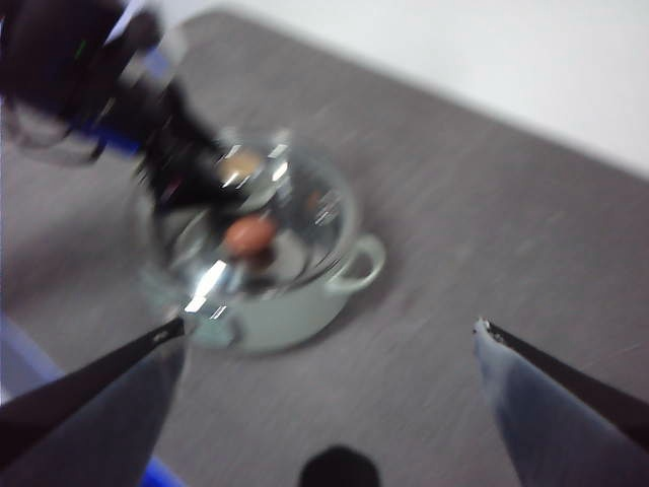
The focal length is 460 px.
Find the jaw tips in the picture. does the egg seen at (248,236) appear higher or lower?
higher
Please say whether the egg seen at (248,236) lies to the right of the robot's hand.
no
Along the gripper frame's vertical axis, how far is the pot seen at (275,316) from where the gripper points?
15.5 cm down
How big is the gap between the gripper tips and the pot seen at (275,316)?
31.8 cm
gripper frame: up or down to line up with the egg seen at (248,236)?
down
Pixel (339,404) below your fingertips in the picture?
yes
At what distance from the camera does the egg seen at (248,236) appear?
52.4 cm
